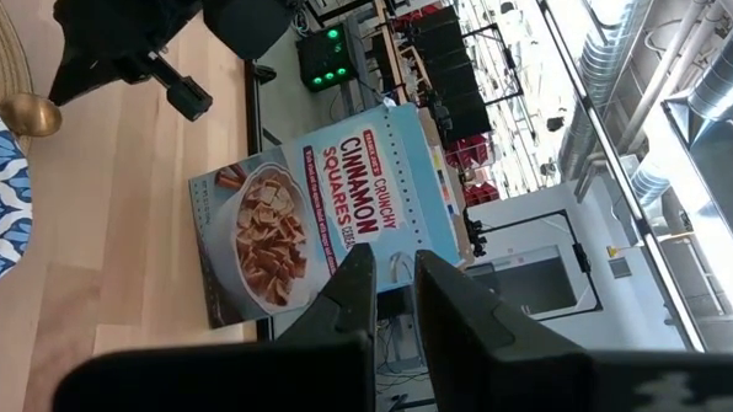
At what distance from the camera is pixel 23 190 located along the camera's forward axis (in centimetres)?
28.7

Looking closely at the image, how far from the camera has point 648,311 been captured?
3.793 metres

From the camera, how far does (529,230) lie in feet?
13.855

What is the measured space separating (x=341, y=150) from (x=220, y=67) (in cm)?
37.4

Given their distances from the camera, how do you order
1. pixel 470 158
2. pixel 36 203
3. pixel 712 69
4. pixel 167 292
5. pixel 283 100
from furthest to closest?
pixel 470 158 > pixel 283 100 > pixel 712 69 > pixel 167 292 > pixel 36 203

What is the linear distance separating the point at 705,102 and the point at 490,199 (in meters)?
2.410

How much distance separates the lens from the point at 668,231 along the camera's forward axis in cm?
333.1

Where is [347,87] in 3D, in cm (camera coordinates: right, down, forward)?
(-19.6, -123.2, 415.4)

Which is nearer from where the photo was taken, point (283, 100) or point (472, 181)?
point (283, 100)

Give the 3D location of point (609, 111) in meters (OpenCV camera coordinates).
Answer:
(2.367, -0.923, 3.818)

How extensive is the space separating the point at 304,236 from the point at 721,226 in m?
2.899

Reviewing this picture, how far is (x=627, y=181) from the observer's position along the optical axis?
3275mm

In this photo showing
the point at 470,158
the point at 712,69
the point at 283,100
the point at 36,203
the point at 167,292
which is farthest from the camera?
the point at 470,158

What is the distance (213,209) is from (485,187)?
4280 mm

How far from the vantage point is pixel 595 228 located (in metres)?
4.139

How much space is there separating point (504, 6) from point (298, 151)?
486.0cm

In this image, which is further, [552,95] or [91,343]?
[552,95]

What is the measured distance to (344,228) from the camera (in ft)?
1.482

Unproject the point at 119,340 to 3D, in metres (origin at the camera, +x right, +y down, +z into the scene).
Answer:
(-0.229, 0.124, 0.375)

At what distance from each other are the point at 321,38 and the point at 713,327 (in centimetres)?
431.3

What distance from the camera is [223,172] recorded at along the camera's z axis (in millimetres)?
518

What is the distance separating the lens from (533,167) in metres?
4.483
